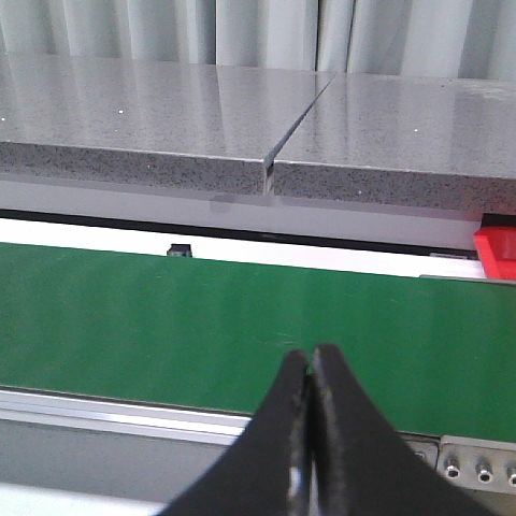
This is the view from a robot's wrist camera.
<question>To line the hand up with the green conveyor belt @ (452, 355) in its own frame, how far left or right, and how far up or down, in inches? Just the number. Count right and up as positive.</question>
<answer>(3.2, -3.7)</answer>
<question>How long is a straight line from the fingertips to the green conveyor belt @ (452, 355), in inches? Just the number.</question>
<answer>8.0</answer>
